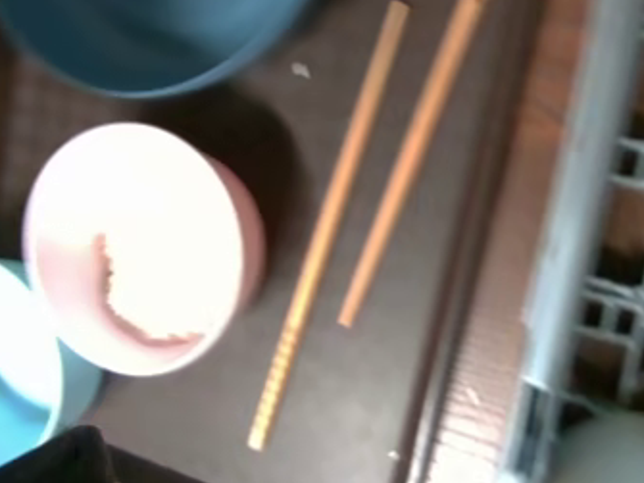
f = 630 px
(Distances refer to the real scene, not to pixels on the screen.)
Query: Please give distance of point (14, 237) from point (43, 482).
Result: 0.348m
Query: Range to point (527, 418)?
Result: 0.195m
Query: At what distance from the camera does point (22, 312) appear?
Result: 0.388m
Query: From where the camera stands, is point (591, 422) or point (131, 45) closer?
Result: Point (591, 422)
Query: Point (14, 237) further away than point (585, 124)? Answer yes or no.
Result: Yes
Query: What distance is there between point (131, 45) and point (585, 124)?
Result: 0.254m
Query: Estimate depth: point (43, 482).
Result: 0.082m
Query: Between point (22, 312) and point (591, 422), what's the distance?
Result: 0.320m
